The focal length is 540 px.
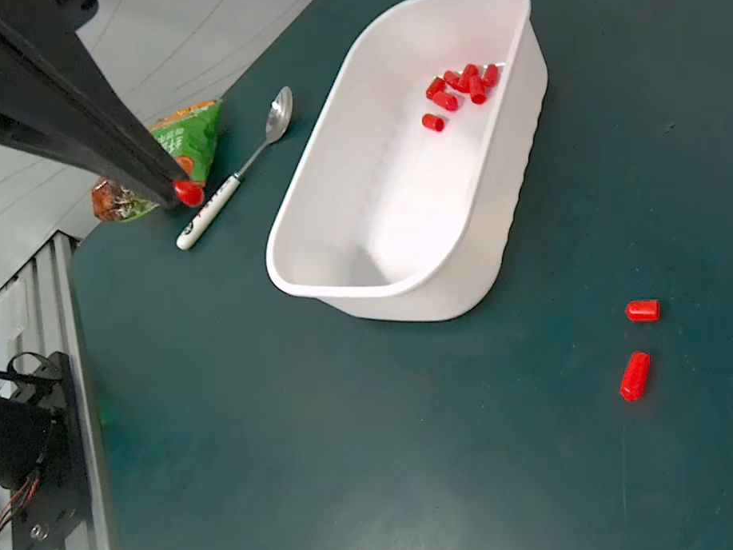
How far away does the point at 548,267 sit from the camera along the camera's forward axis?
346 mm

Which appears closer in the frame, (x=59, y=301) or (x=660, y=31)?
(x=660, y=31)

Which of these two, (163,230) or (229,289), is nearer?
(229,289)

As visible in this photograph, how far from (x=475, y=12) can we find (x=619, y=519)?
1.224 ft

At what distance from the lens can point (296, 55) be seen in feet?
2.35

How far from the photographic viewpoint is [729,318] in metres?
0.25

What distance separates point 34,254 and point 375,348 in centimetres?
58.7

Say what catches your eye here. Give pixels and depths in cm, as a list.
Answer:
- storage box (401, 220): 45.4 cm
- screw protection sleeves (460, 88): 47.2 cm

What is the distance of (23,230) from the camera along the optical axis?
81.2cm

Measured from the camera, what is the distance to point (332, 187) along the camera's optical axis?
46.0 centimetres

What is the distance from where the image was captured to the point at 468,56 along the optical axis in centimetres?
47.8

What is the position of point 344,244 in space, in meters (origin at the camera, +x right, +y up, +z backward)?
(-0.012, 0.022, -0.459)

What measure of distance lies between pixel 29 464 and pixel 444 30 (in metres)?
0.50

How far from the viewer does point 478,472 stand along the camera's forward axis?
1.007 ft

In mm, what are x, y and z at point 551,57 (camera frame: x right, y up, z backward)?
(156, 172, -447)

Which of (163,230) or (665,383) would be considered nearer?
(665,383)

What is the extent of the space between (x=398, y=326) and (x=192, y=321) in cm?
23.7

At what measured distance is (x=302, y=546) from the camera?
14.25 inches
